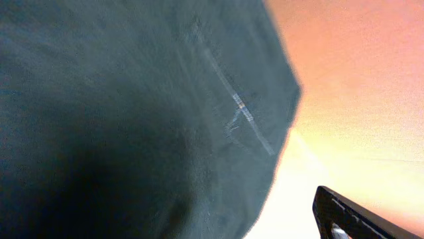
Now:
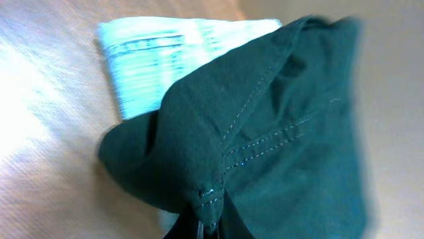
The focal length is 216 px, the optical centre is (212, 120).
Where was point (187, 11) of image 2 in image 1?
out of view
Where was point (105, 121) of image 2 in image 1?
out of view
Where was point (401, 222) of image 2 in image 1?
[344, 102]
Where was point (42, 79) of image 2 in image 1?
out of view
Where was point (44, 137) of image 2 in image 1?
out of view
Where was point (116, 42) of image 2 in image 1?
out of view
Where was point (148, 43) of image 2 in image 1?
out of view
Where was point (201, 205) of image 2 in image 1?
on the gripper
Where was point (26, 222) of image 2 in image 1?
out of view
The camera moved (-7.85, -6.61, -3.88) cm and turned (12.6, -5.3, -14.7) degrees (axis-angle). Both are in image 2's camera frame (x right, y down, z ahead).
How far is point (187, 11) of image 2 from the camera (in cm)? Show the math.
In image 1: out of view, so can't triangulate
Estimated depth ≈ 23.5 cm
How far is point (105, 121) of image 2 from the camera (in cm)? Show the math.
In image 1: out of view, so can't triangulate
Estimated depth ≈ 17.1 cm
